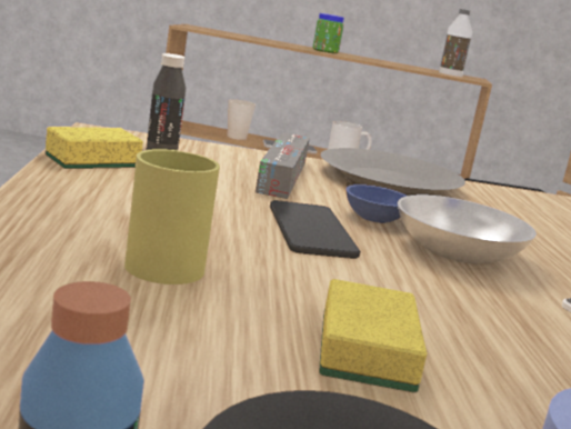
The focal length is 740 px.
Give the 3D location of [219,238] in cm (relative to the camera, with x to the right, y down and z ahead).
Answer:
(-6.6, 2.4, 74.4)

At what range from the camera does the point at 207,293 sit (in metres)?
0.61

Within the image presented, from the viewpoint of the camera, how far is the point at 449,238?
75.5 cm

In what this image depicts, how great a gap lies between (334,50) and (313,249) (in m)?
1.38

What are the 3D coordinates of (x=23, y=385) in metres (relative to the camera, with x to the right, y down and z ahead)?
(-0.103, 0.067, 0.295)

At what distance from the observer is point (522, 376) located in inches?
22.15

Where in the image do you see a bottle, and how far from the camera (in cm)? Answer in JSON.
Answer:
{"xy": [167, 105], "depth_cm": 100.9}

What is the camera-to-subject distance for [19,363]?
0.47m

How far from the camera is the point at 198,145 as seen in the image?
1125 mm

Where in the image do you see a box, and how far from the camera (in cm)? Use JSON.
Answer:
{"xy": [282, 166], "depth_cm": 91.0}

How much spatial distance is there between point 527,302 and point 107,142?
521mm

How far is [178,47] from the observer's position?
2124mm

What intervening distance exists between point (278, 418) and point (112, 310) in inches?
6.83

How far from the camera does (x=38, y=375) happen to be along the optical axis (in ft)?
0.95

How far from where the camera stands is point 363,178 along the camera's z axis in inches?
39.72

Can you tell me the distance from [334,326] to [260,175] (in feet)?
1.39

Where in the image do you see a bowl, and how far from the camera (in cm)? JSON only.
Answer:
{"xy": [374, 209], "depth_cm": 86.1}
